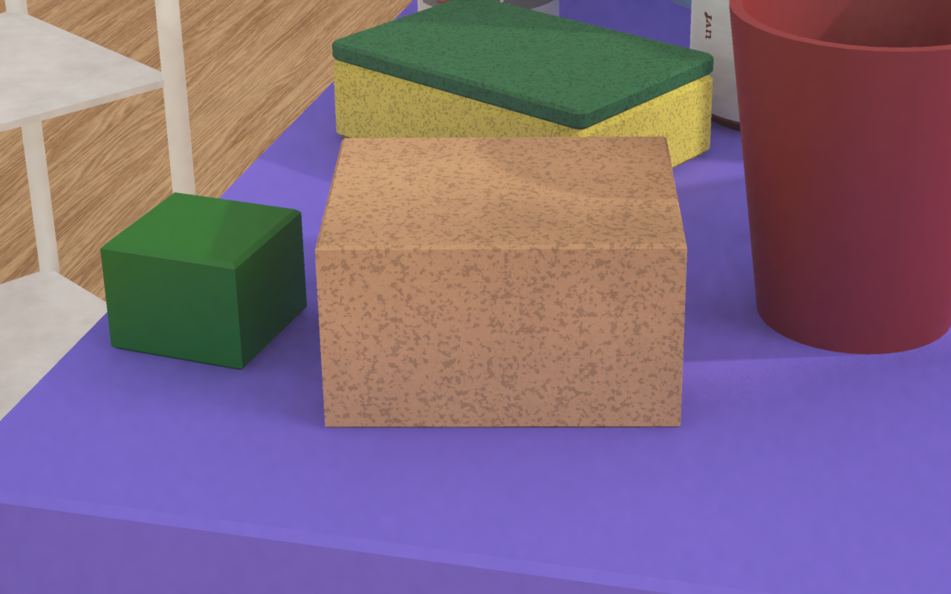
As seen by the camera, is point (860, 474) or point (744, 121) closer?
point (860, 474)

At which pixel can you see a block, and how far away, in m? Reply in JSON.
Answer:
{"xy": [205, 279], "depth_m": 0.458}

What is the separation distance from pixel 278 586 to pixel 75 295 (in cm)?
151.8

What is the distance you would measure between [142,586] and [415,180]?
0.116 meters

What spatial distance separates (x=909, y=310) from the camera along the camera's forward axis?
46.4cm

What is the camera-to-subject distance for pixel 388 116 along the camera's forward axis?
23.27 inches

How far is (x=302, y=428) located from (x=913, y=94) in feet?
0.531

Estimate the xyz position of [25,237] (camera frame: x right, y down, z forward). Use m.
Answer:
(-0.488, -0.064, 2.028)

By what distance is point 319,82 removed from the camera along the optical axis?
247.0 cm

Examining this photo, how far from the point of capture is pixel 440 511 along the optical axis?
40.7cm

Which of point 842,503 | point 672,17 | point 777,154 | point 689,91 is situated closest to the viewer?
point 842,503

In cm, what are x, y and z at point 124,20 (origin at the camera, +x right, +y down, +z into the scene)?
(-51.3, -40.4, 273.0)

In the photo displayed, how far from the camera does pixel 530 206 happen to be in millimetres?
438

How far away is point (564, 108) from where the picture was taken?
540 mm

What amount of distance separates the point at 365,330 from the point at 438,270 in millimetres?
23

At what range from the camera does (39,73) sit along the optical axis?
5.402 feet

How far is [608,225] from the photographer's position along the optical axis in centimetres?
42.8

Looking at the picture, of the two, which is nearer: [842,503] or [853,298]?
[842,503]

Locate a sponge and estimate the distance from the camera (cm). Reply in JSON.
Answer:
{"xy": [518, 79], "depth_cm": 56.2}
